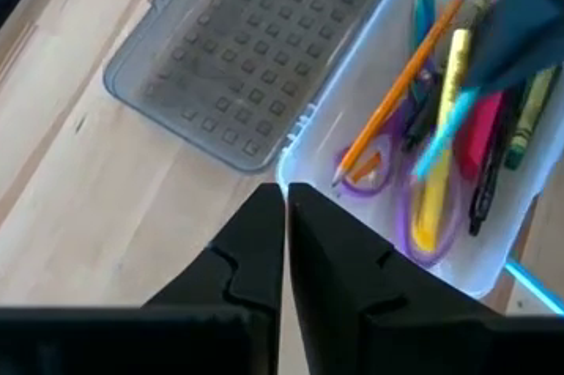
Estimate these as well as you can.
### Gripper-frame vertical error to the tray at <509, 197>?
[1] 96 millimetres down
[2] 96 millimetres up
[1] 96 millimetres down

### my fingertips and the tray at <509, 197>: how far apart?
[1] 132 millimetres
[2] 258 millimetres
[2] 258 millimetres

